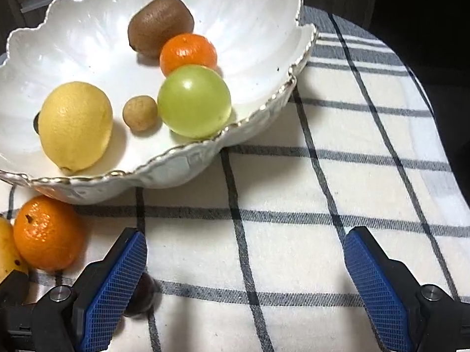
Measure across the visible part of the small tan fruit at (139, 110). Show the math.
True size ≈ 2.6 cm
Edge pixels: (137, 95), (142, 132)
Size in the image = √((142 − 137)² + (132 − 95)²) = 37 px
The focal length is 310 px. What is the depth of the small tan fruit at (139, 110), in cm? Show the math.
Depth = focal length × true size / size in the image = 310 × 2.6 / 37 = 21.8 cm
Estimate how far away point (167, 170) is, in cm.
13.5
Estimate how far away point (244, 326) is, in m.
0.142
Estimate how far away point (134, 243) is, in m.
0.105
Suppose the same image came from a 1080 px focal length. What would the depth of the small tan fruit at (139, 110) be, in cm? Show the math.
Depth = focal length × true size / size in the image = 1080 × 2.6 / 37 = 75.9 cm
